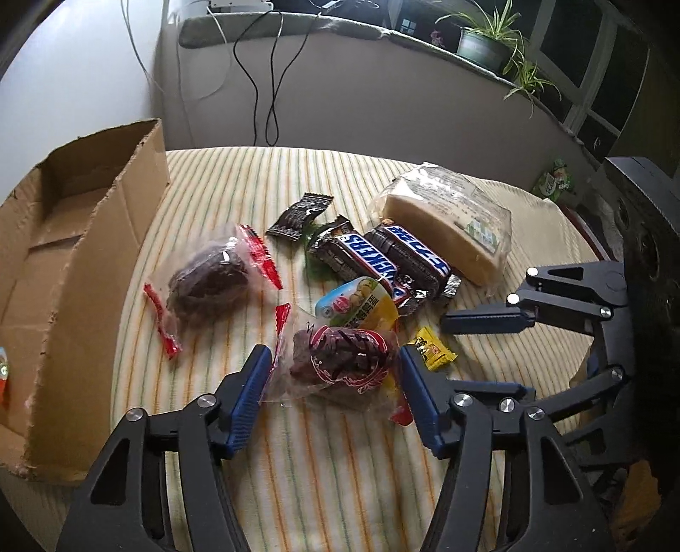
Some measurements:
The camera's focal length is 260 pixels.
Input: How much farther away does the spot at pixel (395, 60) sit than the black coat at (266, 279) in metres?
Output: This photo doesn't show any black coat.
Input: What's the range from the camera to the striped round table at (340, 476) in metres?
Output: approximately 0.094 m
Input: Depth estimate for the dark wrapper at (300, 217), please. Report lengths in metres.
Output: approximately 0.172 m
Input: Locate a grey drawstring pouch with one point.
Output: The camera can't see the grey drawstring pouch from here.
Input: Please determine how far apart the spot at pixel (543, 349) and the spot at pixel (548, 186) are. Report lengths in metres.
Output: approximately 0.850 m
